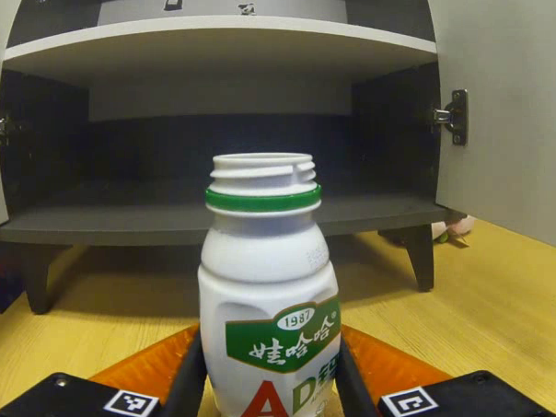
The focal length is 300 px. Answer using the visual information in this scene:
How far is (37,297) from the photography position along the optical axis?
239mm

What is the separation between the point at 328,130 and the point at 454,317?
397mm

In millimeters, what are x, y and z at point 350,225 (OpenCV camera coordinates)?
(65, 18, 258)

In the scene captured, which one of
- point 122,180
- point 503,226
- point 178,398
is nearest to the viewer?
point 178,398

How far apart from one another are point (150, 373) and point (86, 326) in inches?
9.25

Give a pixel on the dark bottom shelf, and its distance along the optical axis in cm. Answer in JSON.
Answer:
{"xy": [197, 219], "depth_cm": 27.9}

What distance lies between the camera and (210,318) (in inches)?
3.63

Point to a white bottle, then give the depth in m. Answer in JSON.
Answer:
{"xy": [269, 294], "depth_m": 0.084}

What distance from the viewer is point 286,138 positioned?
19.51 inches

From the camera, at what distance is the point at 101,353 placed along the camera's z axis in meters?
0.214

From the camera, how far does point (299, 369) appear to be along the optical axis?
0.090m

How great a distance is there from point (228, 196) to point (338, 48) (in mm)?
264

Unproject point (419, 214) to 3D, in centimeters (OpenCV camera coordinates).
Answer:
(14.1, 0.9, 27.2)

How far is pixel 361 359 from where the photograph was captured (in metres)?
0.102

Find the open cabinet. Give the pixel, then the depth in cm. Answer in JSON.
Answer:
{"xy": [221, 46], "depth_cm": 25.2}

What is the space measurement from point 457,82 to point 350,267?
1.006ft

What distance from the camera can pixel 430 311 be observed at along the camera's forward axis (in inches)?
11.48

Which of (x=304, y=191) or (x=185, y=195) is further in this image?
(x=185, y=195)

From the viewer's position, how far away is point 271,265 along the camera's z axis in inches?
3.35

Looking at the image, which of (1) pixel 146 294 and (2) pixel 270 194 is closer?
(2) pixel 270 194

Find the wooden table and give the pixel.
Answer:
(512, 313)
